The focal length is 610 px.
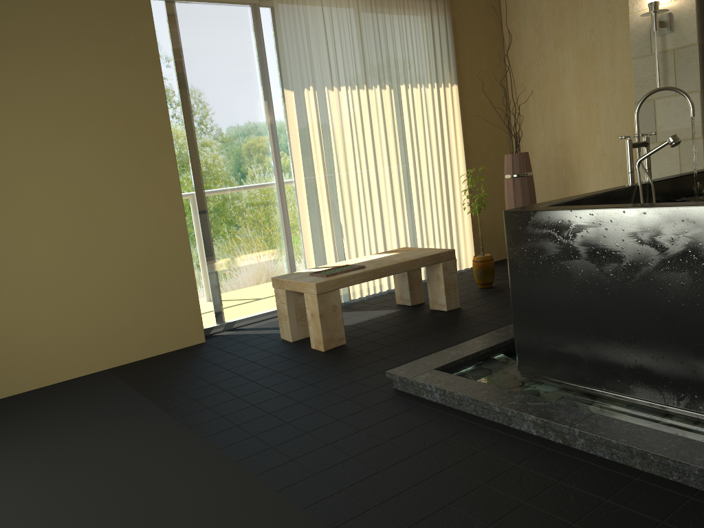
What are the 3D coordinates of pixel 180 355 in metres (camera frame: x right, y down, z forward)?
(-1.07, 0.63, 3.80)

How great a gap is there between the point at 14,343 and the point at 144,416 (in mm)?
1120

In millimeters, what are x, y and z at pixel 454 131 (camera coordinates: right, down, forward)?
(892, -1069, 5293)

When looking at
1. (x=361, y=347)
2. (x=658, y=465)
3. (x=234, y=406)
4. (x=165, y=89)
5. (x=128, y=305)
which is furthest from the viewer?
(x=165, y=89)

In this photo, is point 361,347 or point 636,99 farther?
point 636,99

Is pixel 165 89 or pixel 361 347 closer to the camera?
pixel 361 347

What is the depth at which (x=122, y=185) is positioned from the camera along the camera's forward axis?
3.70 m

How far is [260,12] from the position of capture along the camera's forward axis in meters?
4.38

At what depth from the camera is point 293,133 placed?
14.3ft

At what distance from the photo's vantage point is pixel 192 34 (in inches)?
161

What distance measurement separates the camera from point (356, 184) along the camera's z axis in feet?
15.4

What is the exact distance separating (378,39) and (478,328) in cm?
248

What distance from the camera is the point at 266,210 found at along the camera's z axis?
448cm

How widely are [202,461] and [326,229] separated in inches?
98.1

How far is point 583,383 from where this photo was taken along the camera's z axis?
2390 mm

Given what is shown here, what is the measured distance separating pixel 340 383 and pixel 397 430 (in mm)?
641

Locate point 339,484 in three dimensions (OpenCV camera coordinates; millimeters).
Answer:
(-41, 743, 1971)

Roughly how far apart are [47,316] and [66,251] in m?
0.38

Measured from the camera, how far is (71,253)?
3549 millimetres

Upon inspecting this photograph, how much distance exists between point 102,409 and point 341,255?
213 centimetres

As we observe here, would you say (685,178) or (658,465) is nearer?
(658,465)

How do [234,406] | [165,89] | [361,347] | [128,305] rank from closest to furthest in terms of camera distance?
[234,406]
[361,347]
[128,305]
[165,89]

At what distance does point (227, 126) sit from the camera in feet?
14.0
